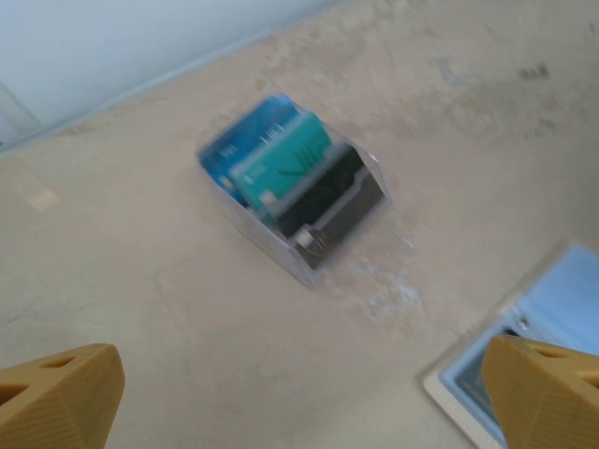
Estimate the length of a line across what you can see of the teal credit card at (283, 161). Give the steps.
True size: about 8.7 cm
Edges: (242, 194), (324, 129)
Size in pixels = sqrt((324 - 242)^2 + (194 - 129)^2) = 105 px
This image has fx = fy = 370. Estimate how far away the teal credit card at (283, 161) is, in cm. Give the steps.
Depth = focal length * true size / size in pixels = 370 * 8.7 / 105 = 30.7 cm
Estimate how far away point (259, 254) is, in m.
0.31
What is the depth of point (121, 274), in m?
0.32
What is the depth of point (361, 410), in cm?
23.3
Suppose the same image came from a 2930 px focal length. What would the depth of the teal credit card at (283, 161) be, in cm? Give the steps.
Depth = focal length * true size / size in pixels = 2930 * 8.7 / 105 = 242.8 cm
